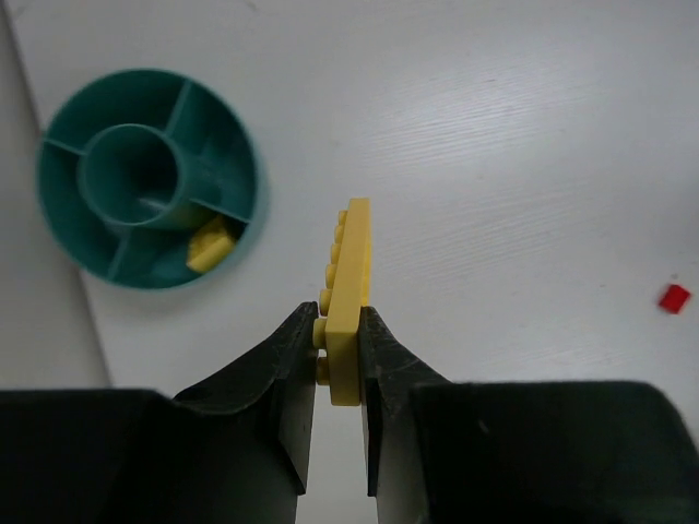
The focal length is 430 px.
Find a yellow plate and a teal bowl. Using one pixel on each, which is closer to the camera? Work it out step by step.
Yellow plate: pixel (351, 284), depth ≈ 14.5 cm
Teal bowl: pixel (142, 282), depth ≈ 31.4 cm
Comparison: 14.5 < 31.4
Answer: yellow plate
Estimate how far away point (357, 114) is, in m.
0.382
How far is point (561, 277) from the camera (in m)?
0.397
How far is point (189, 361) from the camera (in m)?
0.385
